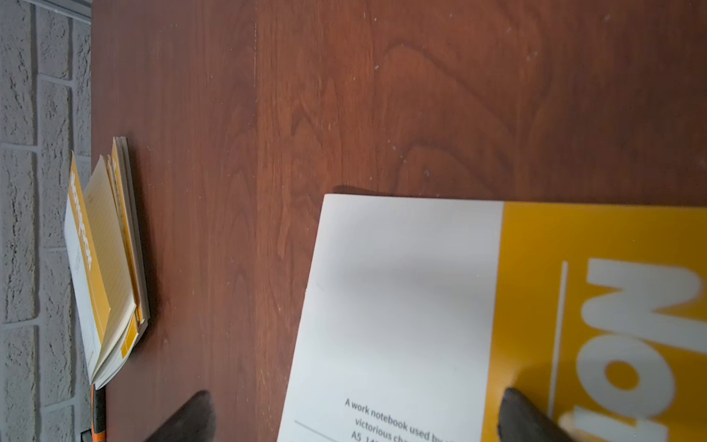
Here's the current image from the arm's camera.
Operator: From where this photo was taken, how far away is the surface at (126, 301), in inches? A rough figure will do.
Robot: approx. 12 in
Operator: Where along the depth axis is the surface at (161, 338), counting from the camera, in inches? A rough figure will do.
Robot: approx. 12 in
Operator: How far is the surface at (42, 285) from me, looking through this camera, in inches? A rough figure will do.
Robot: approx. 21 in
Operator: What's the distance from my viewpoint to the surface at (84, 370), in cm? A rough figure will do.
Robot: approx. 58 cm
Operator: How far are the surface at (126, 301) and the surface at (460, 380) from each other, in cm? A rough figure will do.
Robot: approx. 32 cm
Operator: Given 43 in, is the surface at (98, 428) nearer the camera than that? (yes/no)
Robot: yes
